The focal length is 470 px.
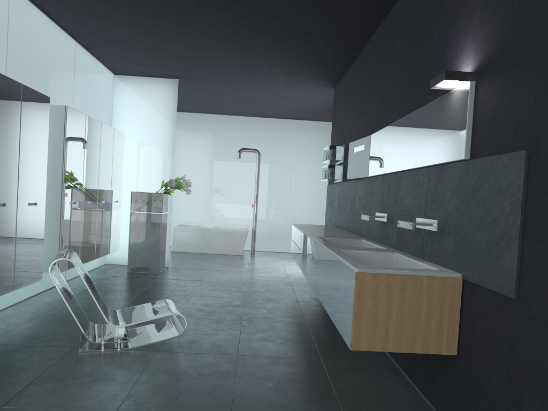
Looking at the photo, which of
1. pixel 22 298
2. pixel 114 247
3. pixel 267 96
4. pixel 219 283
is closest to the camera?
pixel 22 298

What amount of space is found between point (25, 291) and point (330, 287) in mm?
4290

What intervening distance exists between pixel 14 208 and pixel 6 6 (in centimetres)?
233

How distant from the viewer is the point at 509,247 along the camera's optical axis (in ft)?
8.64

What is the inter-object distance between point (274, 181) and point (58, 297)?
7831mm

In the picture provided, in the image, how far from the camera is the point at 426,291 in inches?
126

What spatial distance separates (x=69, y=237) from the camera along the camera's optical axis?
21.5ft

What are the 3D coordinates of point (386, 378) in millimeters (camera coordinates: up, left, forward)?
(-1430, -985, 4169)

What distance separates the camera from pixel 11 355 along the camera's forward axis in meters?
4.18

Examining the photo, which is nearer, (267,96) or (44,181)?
(44,181)

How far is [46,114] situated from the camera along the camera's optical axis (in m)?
5.63

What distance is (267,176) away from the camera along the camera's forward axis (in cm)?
1340

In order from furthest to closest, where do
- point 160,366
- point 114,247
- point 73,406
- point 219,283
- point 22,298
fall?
point 114,247
point 219,283
point 22,298
point 160,366
point 73,406

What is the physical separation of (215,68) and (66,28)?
8.48 feet

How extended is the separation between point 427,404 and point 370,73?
14.3ft

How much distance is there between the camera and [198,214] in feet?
43.8

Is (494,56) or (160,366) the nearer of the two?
(494,56)

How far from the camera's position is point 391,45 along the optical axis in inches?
214

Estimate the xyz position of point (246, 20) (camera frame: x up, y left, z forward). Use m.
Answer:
(2.52, 0.35, 6.10)

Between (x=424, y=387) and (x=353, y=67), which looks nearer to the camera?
(x=424, y=387)

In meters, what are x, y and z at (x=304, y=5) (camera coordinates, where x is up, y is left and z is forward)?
(2.45, -0.35, 5.52)

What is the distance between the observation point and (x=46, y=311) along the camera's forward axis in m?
5.70

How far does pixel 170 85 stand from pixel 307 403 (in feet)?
24.5
